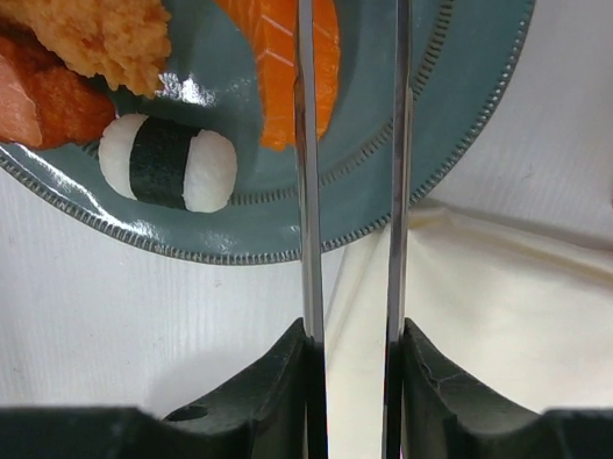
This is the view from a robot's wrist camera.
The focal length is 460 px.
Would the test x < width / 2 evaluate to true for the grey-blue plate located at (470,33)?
No

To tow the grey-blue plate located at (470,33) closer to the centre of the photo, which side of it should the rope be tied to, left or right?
Left

